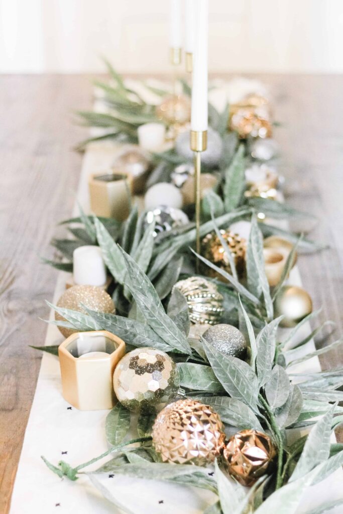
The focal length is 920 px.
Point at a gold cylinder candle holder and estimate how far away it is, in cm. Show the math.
Pixel: (89, 368)
Endpoints: (84, 409), (94, 331)
Apparent size = sqrt((94 - 84)**2 + (409 - 331)**2) = 79 px
Physical size ~ 9.0 cm
Distance = focal length * physical size / apparent size = 920 * 9.0 / 79 = 104.8 cm
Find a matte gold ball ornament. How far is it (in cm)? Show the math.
Pixel: (188, 433)
Endpoints: (152, 428), (224, 437)
Apparent size = sqrt((224 - 152)**2 + (437 - 428)**2) = 73 px
Physical size ~ 7.5 cm
Distance = focal length * physical size / apparent size = 920 * 7.5 / 73 = 94.5 cm
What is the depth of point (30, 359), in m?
1.164
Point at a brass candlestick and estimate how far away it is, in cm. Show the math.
Pixel: (198, 149)
Endpoints: (197, 272), (198, 131)
Apparent size = sqrt((198 - 197)**2 + (272 - 131)**2) = 141 px
Physical size ~ 18.7 cm
Distance = focal length * physical size / apparent size = 920 * 18.7 / 141 = 122.0 cm
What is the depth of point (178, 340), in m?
1.061
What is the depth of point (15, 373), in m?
1.137
